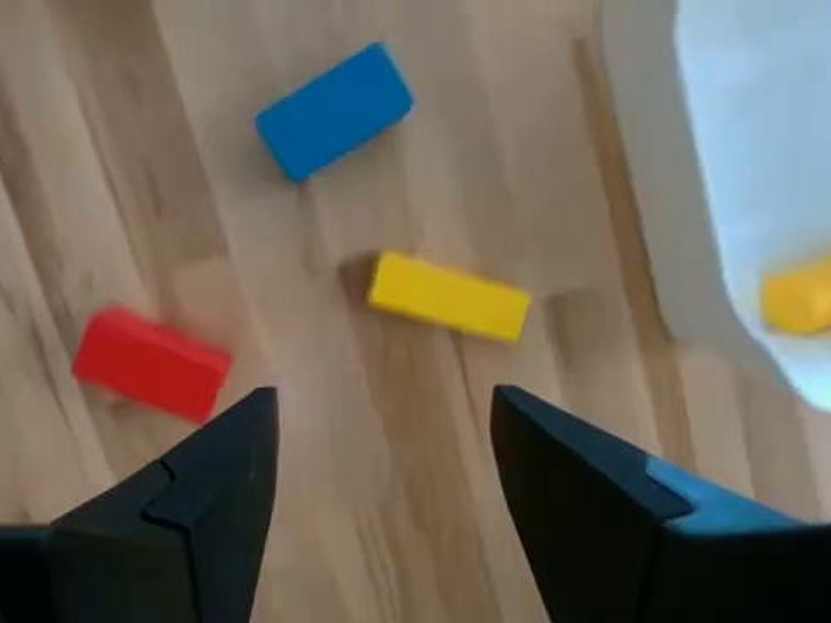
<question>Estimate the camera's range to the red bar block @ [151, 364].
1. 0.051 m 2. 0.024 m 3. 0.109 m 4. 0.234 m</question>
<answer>4.</answer>
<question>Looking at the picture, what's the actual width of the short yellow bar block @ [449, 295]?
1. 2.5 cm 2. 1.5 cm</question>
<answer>1.</answer>
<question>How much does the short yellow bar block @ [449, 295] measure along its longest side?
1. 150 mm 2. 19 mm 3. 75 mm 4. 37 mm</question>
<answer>3.</answer>
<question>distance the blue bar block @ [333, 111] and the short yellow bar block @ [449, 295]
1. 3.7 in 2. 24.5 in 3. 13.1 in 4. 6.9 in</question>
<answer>1.</answer>
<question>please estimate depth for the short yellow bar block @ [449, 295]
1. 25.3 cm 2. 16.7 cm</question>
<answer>1.</answer>
